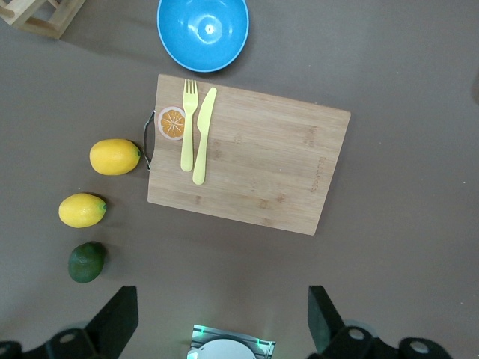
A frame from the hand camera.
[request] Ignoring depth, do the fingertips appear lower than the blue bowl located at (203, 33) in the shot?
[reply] yes
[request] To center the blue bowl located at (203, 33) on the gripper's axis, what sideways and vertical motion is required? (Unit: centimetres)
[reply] left by 5 centimetres, then up by 27 centimetres
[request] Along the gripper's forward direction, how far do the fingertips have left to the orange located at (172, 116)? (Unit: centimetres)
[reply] about 35 centimetres
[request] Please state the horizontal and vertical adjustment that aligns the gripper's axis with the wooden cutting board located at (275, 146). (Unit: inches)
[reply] right by 3 inches, then up by 4 inches
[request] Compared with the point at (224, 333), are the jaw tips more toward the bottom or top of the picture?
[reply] top
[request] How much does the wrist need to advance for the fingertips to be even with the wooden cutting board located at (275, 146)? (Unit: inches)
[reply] about 14 inches
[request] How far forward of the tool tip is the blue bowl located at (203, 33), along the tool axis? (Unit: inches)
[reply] about 13 inches
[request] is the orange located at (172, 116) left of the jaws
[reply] yes
